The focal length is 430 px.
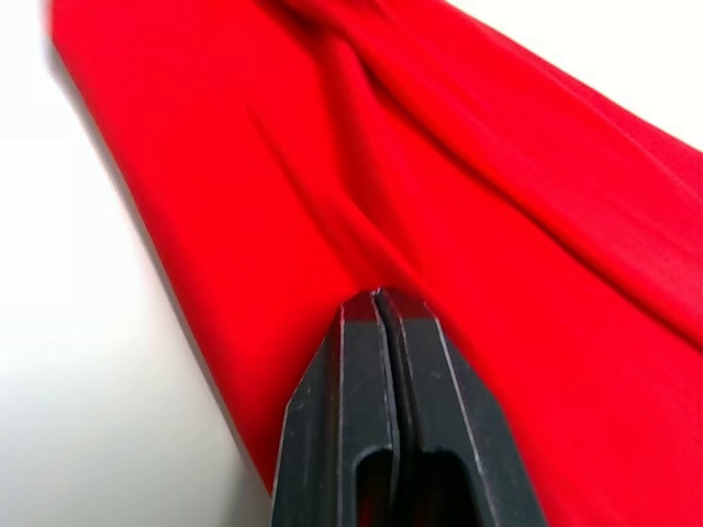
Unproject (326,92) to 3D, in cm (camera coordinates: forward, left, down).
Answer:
(13.7, 0.8, -5.4)

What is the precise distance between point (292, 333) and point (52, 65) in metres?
0.119

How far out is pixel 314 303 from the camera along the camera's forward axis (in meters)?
0.096

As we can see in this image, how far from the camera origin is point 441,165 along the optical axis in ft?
0.420

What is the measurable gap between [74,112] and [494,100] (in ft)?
0.450

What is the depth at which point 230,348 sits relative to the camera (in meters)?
0.090

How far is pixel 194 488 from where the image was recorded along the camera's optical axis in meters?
0.077

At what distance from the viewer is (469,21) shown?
0.178m

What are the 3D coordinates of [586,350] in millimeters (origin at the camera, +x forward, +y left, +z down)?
(100, -55, 21)

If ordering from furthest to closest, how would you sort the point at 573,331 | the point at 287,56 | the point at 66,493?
the point at 287,56, the point at 573,331, the point at 66,493

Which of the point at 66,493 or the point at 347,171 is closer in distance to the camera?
the point at 66,493

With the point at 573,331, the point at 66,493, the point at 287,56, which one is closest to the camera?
the point at 66,493

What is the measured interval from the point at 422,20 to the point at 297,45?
0.186 feet

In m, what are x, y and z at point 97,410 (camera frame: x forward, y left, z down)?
(0.082, 0.049, 0.029)

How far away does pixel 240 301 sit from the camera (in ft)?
0.312

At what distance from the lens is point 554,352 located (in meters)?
0.098

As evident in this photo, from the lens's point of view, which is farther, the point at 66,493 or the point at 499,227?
the point at 499,227

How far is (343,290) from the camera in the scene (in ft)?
0.324

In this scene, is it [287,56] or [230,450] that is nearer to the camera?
[230,450]

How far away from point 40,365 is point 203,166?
58mm

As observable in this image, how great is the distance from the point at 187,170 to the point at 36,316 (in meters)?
0.048

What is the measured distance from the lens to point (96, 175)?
11.0cm
